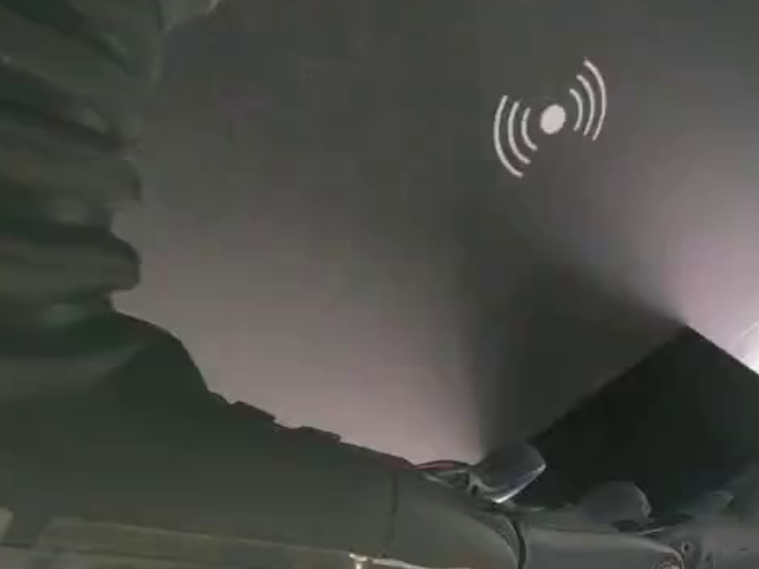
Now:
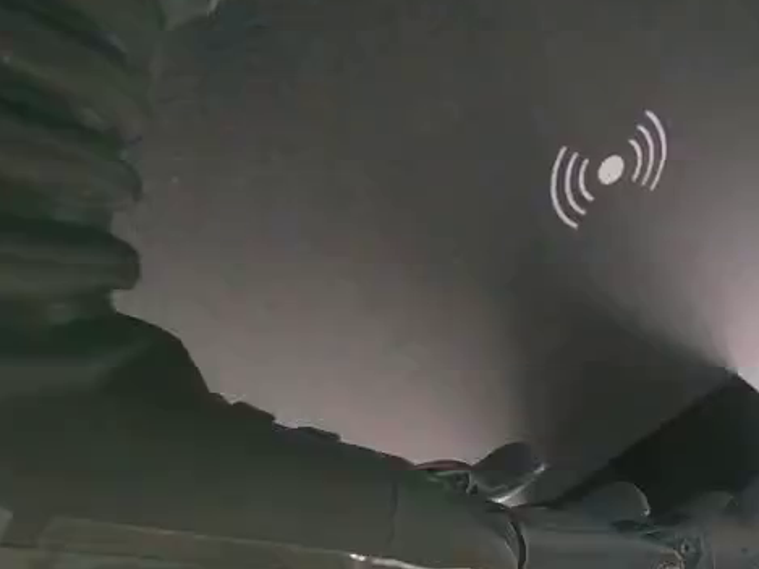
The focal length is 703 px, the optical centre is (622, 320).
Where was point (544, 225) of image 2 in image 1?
[489, 177]
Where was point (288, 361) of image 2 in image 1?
[239, 308]
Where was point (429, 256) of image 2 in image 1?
[375, 203]
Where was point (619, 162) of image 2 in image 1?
[560, 111]
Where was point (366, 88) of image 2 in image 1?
[302, 30]
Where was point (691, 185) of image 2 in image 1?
[633, 136]
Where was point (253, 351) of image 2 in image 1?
[202, 297]
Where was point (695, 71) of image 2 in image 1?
[630, 21]
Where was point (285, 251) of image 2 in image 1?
[229, 195]
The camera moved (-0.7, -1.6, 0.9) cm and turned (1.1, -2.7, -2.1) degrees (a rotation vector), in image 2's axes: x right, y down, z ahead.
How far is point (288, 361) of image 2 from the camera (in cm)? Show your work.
Match in image 1: (239, 308)
Lens distortion: small
With the camera's turn undone = (239, 308) rotated by (-1.1, 2.7, 2.1) degrees = (281, 309)
Disparity in y = 309 - 361 = -52 px
Pixels from centre = 309 - 320 = -11 px
Depth = (focal length * move down - pixels from centre * move ahead) / disparity = (703 * (-1.6) - (-11) * 0.9) / (-52) = (-1124.8 - (-9.9)) / (-52) = -1114.9 / (-52) = 21.4 cm
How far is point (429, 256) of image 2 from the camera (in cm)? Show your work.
Match in image 1: (375, 203)
Lens distortion: small
With the camera's turn undone = (375, 203) rotated by (-1.1, 2.7, 2.1) degrees = (416, 210)
Disparity in y = 210 - 256 = -46 px
Pixels from centre = 210 - 320 = -110 px
Depth = (focal length * move down - pixels from centre * move ahead) / disparity = (703 * (-1.6) - (-110) * 0.9) / (-46) = (-1124.8 - (-99)) / (-46) = -1025.8 / (-46) = 22.3 cm
